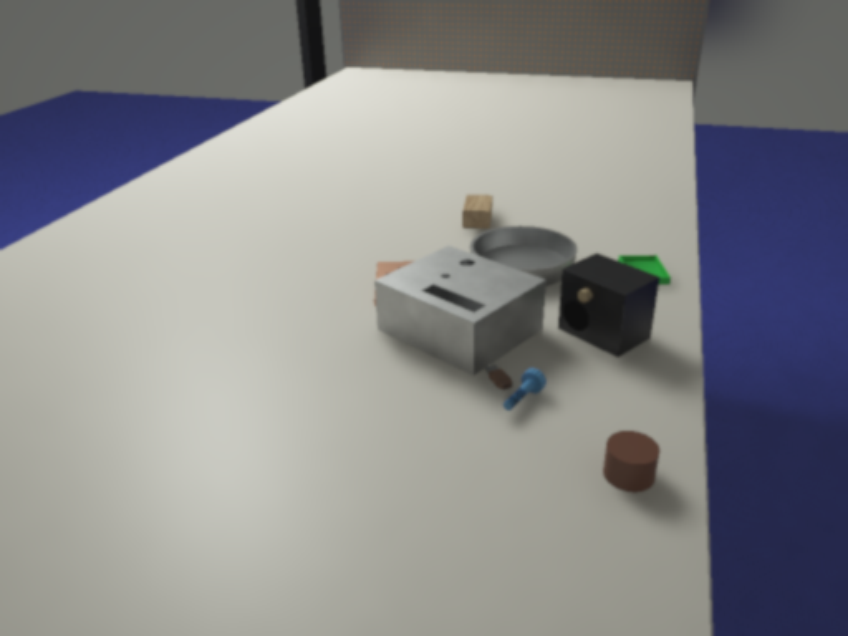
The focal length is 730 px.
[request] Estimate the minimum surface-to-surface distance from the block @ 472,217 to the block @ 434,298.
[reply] 19.9 cm
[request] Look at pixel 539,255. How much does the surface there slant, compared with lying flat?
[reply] 1°
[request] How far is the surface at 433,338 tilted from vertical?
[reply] 0°
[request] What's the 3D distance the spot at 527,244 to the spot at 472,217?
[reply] 10.3 cm
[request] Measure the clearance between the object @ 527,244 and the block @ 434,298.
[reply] 4.5 cm
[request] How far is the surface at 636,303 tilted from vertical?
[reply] 0°
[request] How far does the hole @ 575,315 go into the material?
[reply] 2.1 cm
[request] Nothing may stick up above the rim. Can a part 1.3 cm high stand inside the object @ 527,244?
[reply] Yep
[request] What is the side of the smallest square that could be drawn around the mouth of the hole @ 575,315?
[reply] 3.6 cm
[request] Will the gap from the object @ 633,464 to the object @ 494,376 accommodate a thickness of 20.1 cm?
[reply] Nope
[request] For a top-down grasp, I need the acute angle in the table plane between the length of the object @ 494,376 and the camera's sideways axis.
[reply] 67°
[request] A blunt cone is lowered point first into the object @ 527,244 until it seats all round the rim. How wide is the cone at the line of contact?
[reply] 12.9 cm
